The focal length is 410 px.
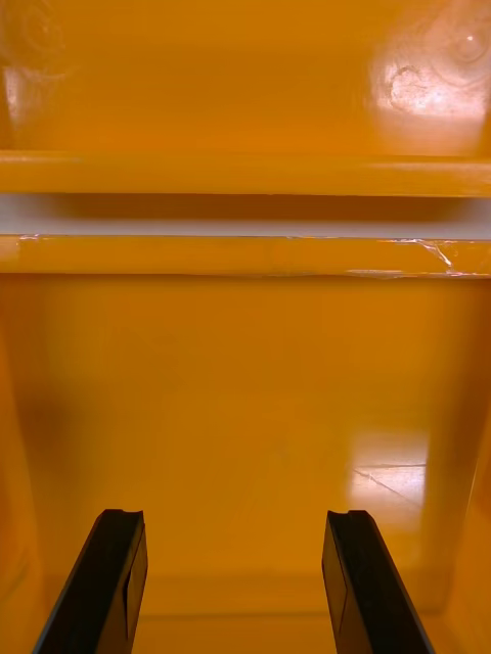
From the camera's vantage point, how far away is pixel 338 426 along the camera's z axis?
0.26 metres

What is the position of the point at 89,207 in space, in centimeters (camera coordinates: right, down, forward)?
(-7.9, -6.4, 21.6)

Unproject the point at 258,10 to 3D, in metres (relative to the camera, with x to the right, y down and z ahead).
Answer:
(0.010, -0.152, 0.191)

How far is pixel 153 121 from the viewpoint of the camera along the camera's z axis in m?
0.20

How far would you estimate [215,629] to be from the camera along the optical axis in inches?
12.01

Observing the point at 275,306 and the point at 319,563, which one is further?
the point at 319,563

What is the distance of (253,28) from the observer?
193mm

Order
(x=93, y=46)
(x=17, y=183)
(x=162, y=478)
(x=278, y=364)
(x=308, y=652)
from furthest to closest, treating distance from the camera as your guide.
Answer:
(x=308, y=652) → (x=162, y=478) → (x=278, y=364) → (x=93, y=46) → (x=17, y=183)

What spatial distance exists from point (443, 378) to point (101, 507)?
0.24 meters

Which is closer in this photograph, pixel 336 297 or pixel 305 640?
pixel 336 297

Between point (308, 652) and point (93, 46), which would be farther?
point (308, 652)

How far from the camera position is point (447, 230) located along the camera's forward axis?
0.23 m

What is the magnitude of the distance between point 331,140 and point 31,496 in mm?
292

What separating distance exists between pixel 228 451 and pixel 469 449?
162mm

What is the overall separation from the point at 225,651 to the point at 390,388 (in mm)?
231

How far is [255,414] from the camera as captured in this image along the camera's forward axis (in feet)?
0.84

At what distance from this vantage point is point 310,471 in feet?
0.89

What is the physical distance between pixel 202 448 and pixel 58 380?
0.10 meters

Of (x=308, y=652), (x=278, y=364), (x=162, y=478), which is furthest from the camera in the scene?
(x=308, y=652)

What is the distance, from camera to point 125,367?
0.25 meters

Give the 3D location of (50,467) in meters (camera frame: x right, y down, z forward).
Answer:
(-0.124, 0.094, 0.267)

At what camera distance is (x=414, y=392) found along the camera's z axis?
256 millimetres

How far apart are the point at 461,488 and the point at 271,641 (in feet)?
0.59
